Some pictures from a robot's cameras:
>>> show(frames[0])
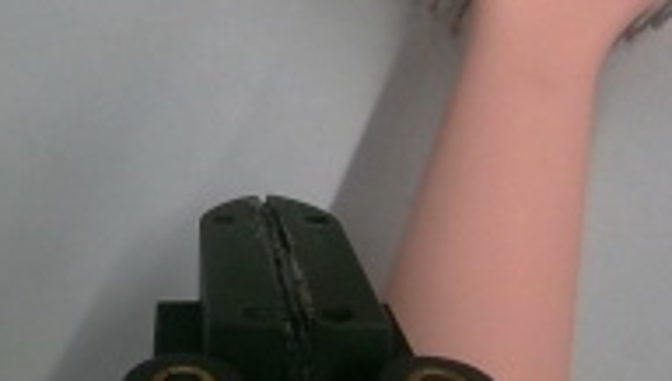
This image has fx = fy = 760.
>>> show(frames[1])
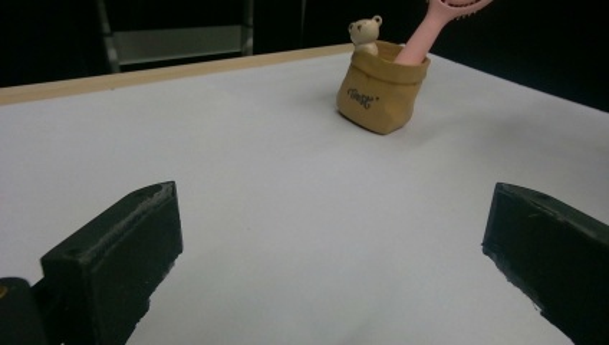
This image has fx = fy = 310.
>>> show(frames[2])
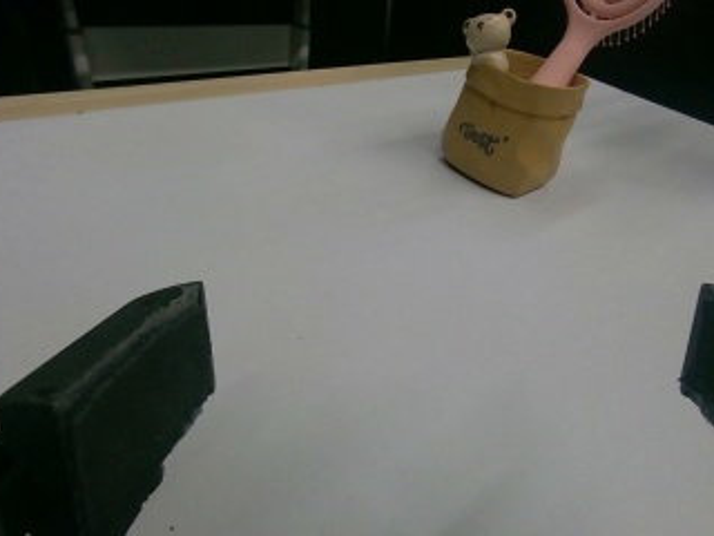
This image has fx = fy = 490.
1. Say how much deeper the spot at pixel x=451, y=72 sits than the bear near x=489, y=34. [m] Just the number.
0.278
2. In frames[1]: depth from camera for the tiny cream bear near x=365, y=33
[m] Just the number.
0.303
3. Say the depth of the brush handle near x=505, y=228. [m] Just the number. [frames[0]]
0.112
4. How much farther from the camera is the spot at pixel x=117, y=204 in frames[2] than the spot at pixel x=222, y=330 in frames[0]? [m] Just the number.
0.190
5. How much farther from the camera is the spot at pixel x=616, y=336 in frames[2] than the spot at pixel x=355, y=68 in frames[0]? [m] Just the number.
0.082
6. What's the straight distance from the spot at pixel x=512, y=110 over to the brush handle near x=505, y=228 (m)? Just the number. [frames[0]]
0.019
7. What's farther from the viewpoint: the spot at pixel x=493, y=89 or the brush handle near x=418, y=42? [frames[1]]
spot at pixel x=493, y=89
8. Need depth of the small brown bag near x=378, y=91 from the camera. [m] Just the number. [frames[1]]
0.310
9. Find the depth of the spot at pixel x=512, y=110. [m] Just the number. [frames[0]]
0.119
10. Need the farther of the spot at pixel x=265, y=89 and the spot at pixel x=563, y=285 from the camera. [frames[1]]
spot at pixel x=265, y=89
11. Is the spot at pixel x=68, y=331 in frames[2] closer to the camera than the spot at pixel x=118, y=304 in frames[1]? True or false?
false
